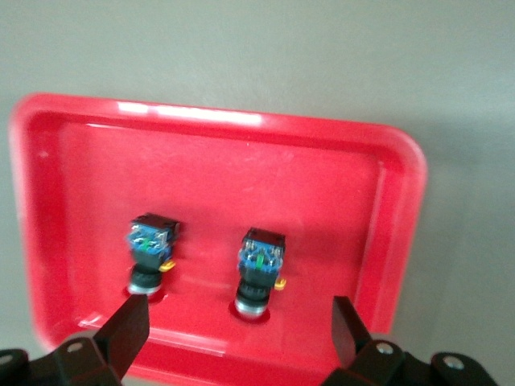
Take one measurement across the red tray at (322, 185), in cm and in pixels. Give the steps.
Physical span ≈ 33.3 cm
Opposite edges: (21, 231), (404, 266)
Apparent span = √((404 - 21)² + (266 - 231)²) = 385 px
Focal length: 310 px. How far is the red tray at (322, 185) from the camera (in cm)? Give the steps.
Depth = focal length · physical span / apparent span = 310 · 33.3 / 385 = 26.8 cm
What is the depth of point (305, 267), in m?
0.285
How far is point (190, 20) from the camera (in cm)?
24.7
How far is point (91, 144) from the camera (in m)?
0.287
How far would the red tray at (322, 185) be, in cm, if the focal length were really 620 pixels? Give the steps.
Depth = focal length · physical span / apparent span = 620 · 33.3 / 385 = 53.6 cm
